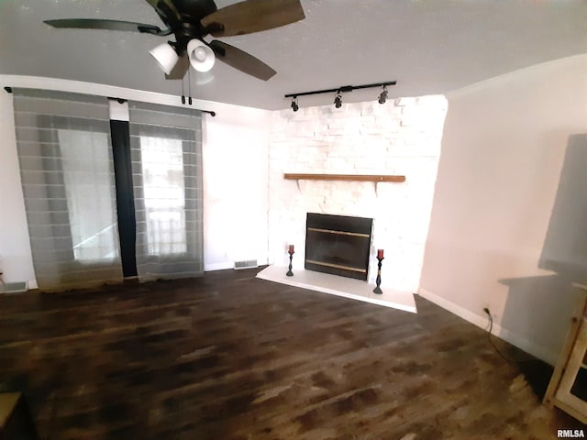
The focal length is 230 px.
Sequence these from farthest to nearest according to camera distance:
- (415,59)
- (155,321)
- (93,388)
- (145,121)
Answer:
(145,121) > (155,321) > (415,59) > (93,388)

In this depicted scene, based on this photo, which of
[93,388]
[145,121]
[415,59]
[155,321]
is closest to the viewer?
[93,388]

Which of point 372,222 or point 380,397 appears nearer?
point 380,397

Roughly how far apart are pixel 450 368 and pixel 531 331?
82 cm

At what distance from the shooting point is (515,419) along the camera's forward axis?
139 cm

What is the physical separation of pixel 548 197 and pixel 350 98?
2046 mm

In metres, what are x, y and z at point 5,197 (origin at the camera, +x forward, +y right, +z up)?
(2.47, -3.10, 0.24)

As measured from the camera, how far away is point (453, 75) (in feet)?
6.80

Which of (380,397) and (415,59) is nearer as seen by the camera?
(380,397)

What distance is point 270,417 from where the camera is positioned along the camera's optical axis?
4.46 ft

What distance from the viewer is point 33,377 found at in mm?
1567

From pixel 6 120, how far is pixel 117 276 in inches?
77.7

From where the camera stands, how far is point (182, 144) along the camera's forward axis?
2885mm

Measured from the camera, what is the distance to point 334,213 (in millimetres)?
3188

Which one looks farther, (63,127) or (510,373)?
(63,127)

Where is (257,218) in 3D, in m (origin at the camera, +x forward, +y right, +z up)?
(3.59, -0.57, 0.02)

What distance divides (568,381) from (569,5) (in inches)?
84.5

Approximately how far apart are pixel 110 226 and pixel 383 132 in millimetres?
3514

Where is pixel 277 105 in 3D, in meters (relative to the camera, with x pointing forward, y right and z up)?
(3.12, -0.22, 1.56)

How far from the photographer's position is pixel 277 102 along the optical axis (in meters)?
2.97

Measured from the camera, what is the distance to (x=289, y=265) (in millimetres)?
3404

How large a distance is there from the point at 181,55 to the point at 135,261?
8.85ft

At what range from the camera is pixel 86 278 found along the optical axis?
109 inches
